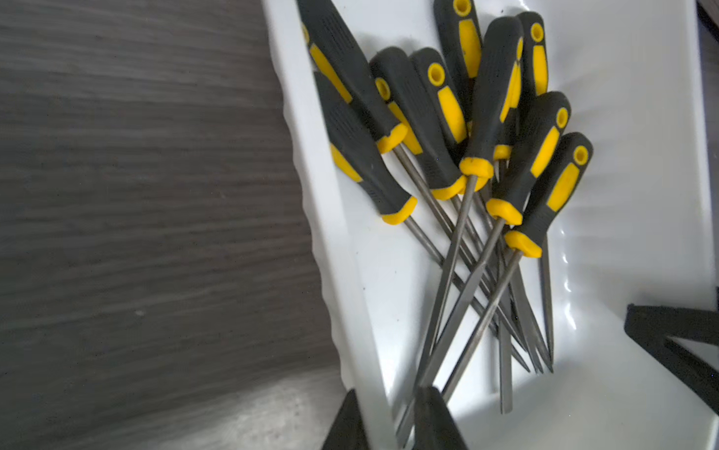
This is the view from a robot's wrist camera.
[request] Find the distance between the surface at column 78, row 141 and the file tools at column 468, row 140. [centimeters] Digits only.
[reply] 13.2
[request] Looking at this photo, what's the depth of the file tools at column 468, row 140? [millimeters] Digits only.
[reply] 135
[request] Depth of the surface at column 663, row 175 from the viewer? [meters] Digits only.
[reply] 0.129
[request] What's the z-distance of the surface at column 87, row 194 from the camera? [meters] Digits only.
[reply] 0.105
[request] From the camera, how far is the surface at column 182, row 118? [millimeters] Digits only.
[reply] 114
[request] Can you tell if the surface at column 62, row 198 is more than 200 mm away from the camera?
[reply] No.
